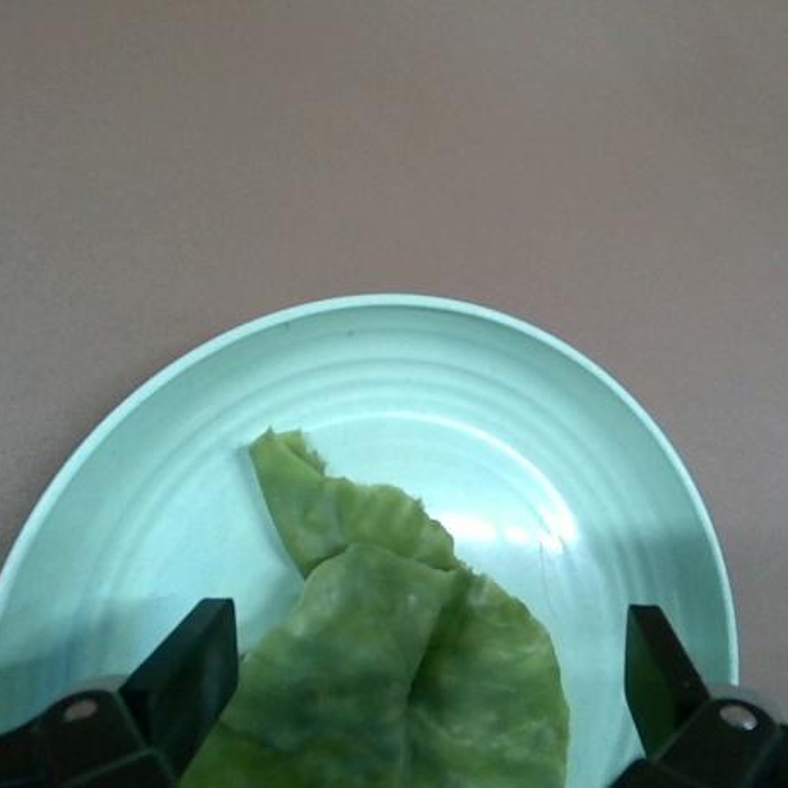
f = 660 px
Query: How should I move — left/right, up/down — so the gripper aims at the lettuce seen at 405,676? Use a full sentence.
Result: The planar move that aligns the end effector with the lettuce seen at 405,676 is 0.01 m to the left and 0.01 m down.
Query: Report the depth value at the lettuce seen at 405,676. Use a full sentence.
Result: The camera's distance to the lettuce seen at 405,676 comes out to 0.16 m.
